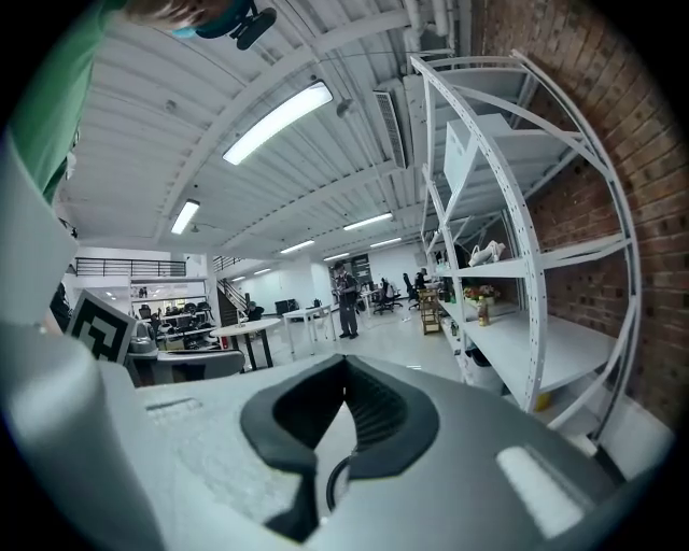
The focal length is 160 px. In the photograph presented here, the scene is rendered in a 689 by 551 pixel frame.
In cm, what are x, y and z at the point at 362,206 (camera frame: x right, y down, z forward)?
(38.9, -164.9, 372.2)

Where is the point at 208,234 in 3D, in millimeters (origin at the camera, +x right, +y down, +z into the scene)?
(-3404, -995, 3227)

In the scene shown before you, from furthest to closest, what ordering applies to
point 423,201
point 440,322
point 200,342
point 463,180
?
point 423,201
point 200,342
point 440,322
point 463,180

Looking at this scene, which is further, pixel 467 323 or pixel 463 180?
pixel 467 323

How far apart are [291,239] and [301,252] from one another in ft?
1.69

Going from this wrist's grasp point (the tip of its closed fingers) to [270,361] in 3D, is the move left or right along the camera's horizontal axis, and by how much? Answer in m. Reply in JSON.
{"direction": "left", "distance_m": 1.058}

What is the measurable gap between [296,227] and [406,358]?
3918mm

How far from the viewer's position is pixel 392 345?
8.030ft

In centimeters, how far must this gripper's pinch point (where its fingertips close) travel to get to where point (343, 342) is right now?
320.0

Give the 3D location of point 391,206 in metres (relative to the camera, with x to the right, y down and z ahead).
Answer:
(1.156, -1.748, 3.882)

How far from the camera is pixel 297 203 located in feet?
9.73

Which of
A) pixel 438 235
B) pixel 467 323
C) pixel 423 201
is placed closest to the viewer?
pixel 467 323

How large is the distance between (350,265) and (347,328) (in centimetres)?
251.0

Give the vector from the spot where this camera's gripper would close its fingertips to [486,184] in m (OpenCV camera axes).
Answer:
(0.722, -0.512, 0.503)

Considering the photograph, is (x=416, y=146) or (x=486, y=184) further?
(x=416, y=146)

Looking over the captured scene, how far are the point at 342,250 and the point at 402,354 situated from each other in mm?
3582

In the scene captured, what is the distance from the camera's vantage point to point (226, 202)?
2.40 metres

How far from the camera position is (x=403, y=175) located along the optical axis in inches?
108.12

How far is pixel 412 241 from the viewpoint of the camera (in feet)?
16.36

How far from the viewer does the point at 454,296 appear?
6.301 ft

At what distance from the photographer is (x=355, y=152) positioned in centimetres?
202.5

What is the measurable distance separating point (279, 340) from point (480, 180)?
14.441ft

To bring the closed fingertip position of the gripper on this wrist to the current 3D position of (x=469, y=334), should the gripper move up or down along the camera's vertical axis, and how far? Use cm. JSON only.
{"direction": "down", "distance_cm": 35.5}

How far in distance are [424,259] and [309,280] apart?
11.824 feet

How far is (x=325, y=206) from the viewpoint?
342.3 cm

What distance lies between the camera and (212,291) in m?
3.60

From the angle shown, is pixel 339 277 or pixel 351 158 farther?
pixel 339 277
